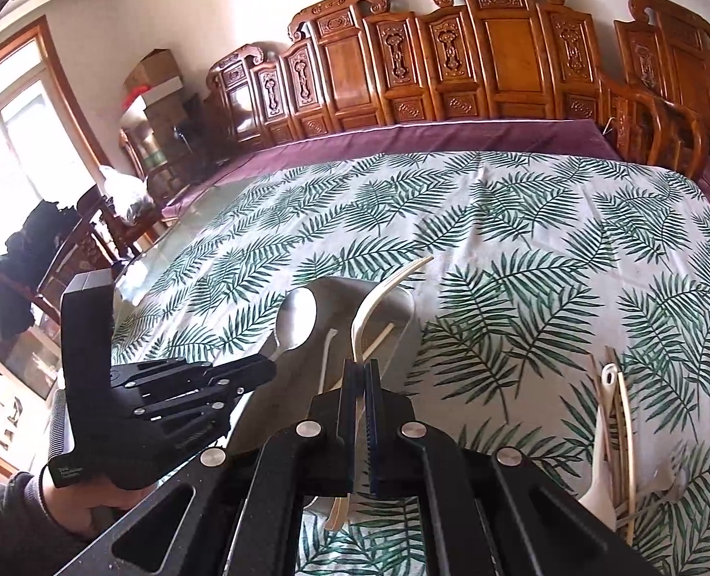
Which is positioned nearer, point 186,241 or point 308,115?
point 186,241

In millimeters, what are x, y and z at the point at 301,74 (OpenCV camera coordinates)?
(-261, -1028, 1193)

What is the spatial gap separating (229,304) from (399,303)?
273mm

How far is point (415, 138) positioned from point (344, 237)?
0.697 metres

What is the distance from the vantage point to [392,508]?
7.36 inches

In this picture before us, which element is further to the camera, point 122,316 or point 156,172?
point 156,172

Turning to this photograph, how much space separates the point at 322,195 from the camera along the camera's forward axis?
57.3 cm

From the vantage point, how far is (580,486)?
14.4 centimetres

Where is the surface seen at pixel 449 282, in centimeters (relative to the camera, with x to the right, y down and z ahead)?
(10.4, -0.7, 32.6)

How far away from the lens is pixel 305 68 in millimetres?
1165

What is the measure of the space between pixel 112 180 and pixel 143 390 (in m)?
2.053

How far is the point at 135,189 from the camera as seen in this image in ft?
4.794

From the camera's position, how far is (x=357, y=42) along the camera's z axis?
0.988 m

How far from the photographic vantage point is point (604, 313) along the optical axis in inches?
9.08

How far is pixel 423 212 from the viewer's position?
43.1cm

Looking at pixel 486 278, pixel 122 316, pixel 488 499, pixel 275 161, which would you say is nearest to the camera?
pixel 488 499

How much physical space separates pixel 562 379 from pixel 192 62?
2284mm

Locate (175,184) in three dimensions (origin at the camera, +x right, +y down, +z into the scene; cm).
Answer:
(-106.5, -61.9, 150.8)

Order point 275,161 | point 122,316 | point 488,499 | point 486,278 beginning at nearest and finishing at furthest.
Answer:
point 488,499, point 486,278, point 122,316, point 275,161

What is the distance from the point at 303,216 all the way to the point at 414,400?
398mm

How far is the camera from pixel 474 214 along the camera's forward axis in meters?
0.392

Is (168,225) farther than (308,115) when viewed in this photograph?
Yes

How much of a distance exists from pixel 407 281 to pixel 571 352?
19.7 cm
